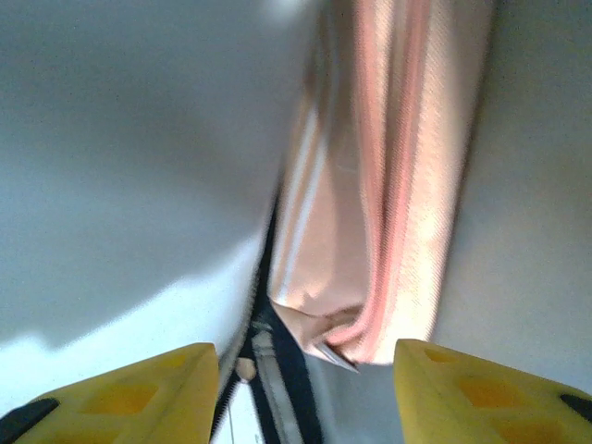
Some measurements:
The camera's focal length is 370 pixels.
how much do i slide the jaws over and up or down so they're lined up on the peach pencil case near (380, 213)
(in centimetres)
Right 3.2 cm and up 1.2 cm
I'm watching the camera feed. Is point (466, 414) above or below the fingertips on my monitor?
Below
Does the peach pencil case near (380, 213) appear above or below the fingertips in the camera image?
Above
